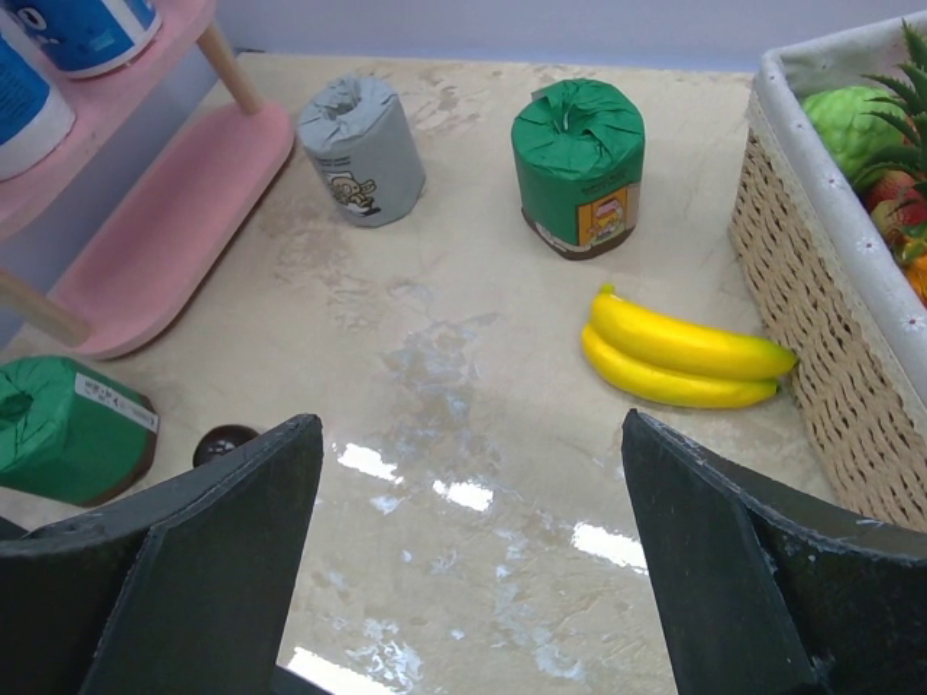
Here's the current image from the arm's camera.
If I crop a thin strip at a time from the left side, which of the end grey roll at (355, 133) or the white-and-blue roll at (89, 36) stays in the picture longer? Answer in JSON.
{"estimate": "the end grey roll"}
If I tell a helper to swap the white-and-blue roll at (89, 36) with the end grey roll at (355, 133), in which direction would they carry the end grey roll at (355, 133) across the image, right or left? Answer in JSON.
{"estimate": "left"}
